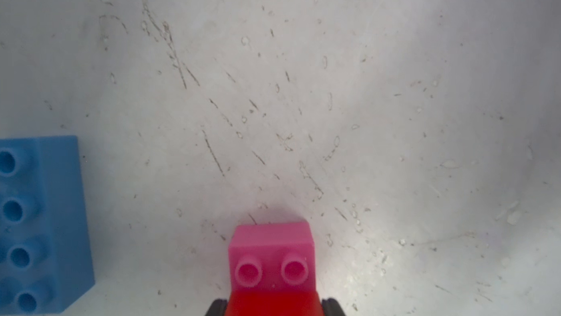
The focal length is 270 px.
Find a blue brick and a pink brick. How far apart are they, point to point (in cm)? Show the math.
Blue brick: at (20, 209), depth ≈ 9.7 cm
Pink brick: at (271, 253), depth ≈ 9.4 cm
Gap across the image ≈ 9.1 cm
Depth gap = 9.7 - 9.4 = 0.3 cm
Straight-line distance = sqrt(gap across the image^2 + depth gap^2) = sqrt(9.1^2 + 0.3^2) = 9.1 cm
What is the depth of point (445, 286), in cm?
11.7
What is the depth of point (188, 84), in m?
0.109
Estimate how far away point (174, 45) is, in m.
0.107
